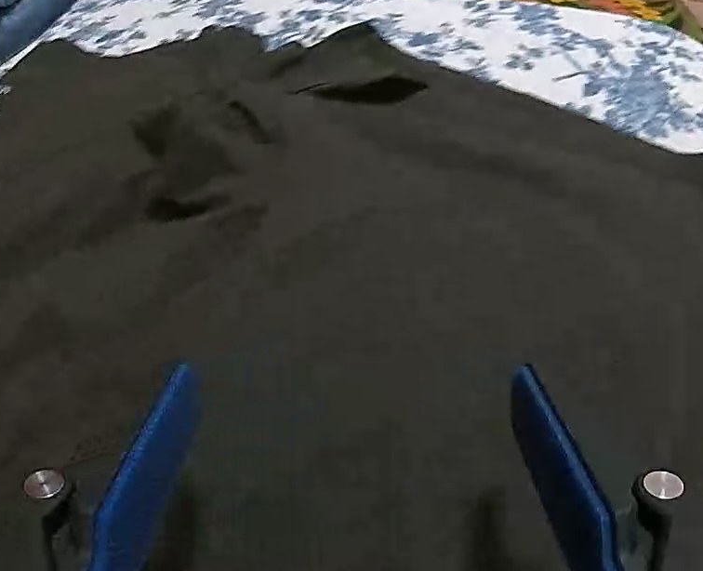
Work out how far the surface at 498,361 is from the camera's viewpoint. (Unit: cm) roughly 14.8 centimetres
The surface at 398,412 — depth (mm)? roughly 143 millimetres
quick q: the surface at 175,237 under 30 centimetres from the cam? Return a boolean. true
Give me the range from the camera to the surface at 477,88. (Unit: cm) roughly 24.4 centimetres
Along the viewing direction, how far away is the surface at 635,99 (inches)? roughly 9.9 inches
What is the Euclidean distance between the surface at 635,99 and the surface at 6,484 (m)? roughly 0.301 metres
